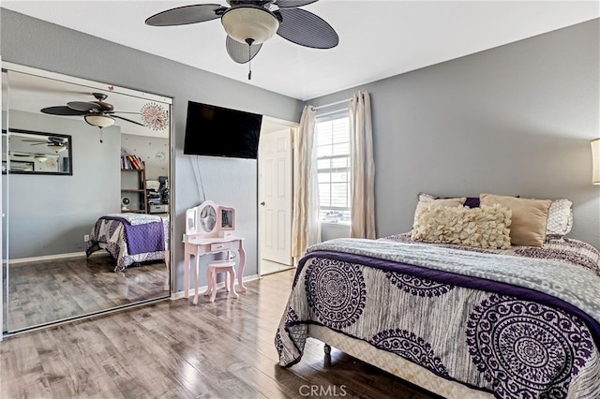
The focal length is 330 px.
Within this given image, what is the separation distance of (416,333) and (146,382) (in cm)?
154

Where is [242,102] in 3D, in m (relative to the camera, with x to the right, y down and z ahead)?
(-0.71, -1.20, 4.02)

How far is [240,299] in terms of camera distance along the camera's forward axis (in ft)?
11.1

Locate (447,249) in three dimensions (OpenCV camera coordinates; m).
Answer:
(0.93, 0.32, 2.06)

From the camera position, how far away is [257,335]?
2.53 m

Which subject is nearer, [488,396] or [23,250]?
[488,396]

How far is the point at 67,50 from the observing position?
2.72 metres

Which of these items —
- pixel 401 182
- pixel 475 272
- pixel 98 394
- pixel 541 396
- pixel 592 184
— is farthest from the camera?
pixel 401 182

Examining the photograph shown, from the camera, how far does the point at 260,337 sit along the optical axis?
2492 millimetres

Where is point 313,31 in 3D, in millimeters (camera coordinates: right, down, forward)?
(83, -1031, 1991)

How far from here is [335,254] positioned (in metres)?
2.07

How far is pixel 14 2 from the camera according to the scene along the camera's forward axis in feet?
7.73

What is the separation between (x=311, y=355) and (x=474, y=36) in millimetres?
2977

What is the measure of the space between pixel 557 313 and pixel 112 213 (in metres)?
3.28

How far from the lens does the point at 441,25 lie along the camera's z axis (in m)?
2.68

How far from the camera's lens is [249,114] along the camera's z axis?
3859 mm

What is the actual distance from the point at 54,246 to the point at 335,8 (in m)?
3.03

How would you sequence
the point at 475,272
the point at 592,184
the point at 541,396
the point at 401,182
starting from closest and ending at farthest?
the point at 541,396
the point at 475,272
the point at 592,184
the point at 401,182

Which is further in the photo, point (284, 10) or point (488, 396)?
point (284, 10)

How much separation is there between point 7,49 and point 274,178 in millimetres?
3326

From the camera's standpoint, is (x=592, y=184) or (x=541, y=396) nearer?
(x=541, y=396)

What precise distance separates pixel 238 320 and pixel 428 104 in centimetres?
294

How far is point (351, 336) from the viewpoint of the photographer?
6.28 feet
